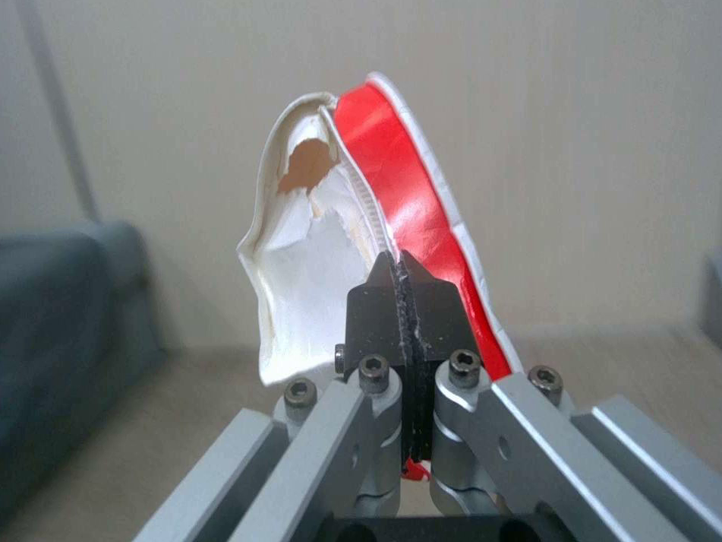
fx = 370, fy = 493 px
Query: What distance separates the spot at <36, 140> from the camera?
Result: ~32.4 inches
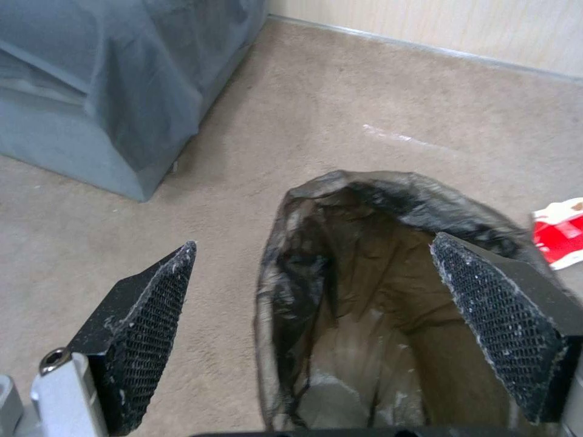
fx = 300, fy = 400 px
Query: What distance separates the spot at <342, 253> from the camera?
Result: ~13.0 inches
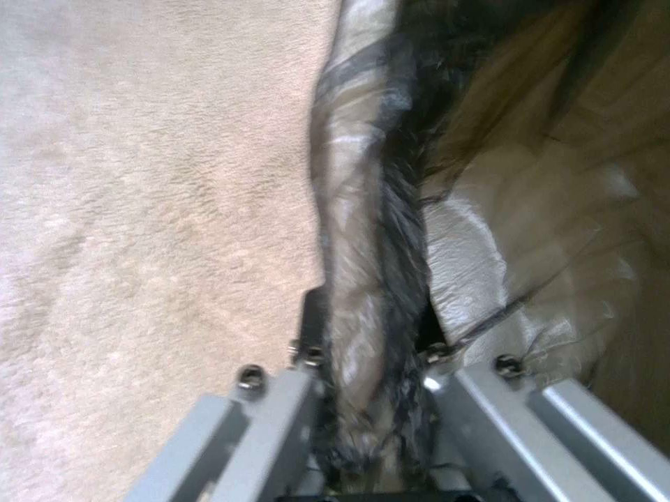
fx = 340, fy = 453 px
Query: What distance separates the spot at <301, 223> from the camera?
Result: ~13.2 inches
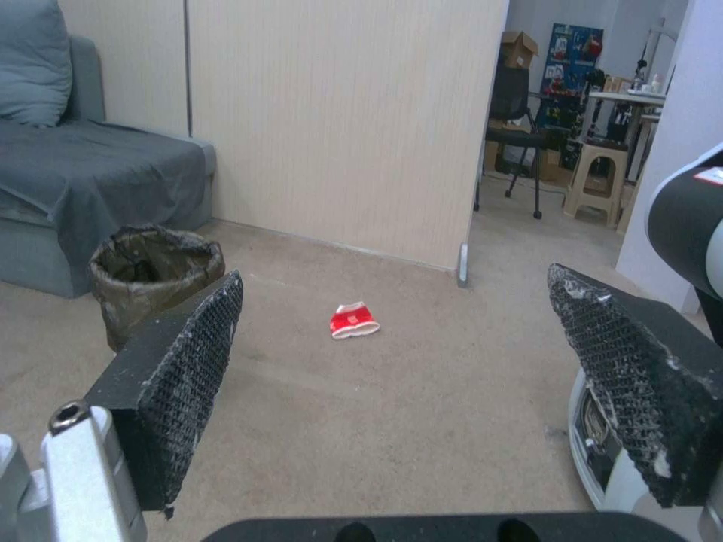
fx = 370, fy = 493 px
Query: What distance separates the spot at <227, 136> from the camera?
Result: ~66.3 inches
